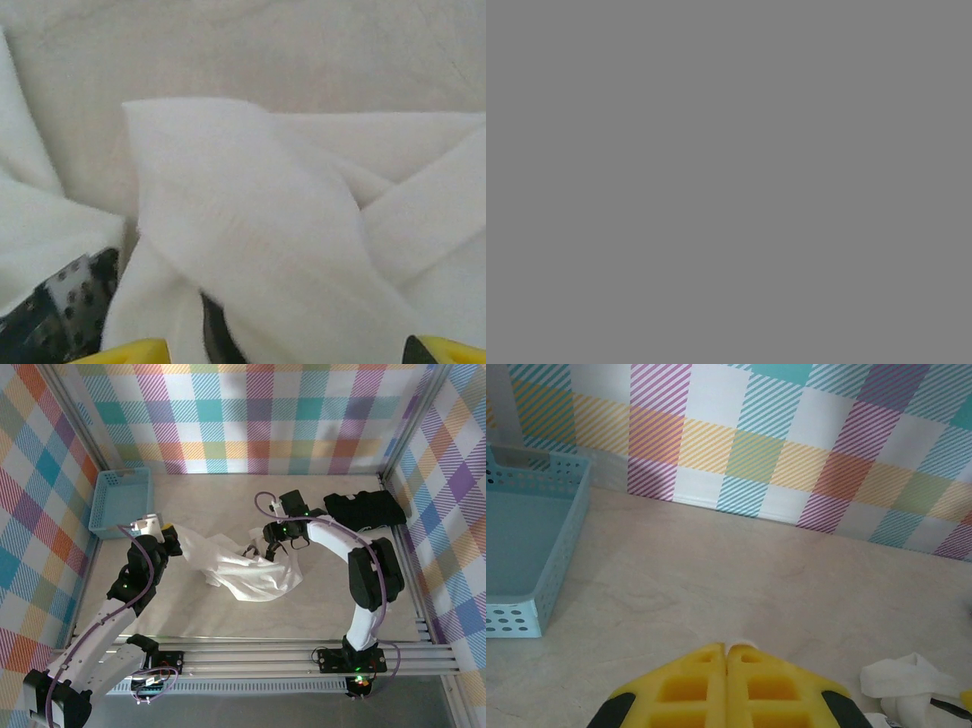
> By how much should the gripper move forward to bring its tips level with the t-shirt at column 296, row 227?
About 0.030 metres
> Lateral offset, tool tip to the t-shirt at column 296, row 227?
0.003 metres to the right
> up/down in my cam frame to face the t-shirt at column 296, row 227
Up
